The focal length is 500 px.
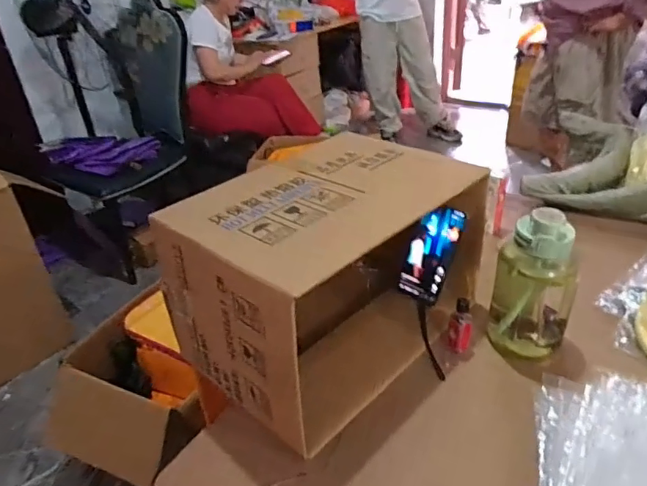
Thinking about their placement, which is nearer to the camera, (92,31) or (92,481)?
(92,481)

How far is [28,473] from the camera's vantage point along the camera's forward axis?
1.414 m

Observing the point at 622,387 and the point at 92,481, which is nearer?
the point at 622,387

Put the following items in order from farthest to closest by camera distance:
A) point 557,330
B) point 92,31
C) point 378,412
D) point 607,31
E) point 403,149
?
1. point 92,31
2. point 607,31
3. point 403,149
4. point 557,330
5. point 378,412

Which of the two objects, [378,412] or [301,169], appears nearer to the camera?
[378,412]

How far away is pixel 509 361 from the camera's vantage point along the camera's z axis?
2.420ft

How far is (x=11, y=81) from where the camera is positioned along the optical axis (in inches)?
82.05

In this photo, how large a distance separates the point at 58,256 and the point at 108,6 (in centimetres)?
120.8

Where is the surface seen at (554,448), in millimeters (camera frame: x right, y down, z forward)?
(268, 239, 586)

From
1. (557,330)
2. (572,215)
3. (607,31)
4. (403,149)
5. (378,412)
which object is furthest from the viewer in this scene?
(607,31)

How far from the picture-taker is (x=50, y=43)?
7.083 ft

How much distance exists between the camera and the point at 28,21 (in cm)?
208.0

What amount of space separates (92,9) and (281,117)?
1.057 m

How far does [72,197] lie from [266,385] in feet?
6.745

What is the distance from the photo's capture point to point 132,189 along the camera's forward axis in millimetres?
2246

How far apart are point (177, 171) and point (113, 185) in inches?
13.09

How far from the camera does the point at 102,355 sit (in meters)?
1.477

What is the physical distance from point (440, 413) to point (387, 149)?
428mm

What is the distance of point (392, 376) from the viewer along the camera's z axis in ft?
2.409

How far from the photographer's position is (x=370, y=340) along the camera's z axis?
0.785m

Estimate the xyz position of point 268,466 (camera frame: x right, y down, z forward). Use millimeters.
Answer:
(-67, 270, 611)

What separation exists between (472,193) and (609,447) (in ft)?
1.252

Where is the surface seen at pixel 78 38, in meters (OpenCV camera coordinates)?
(-1.072, -0.895, 2.212)
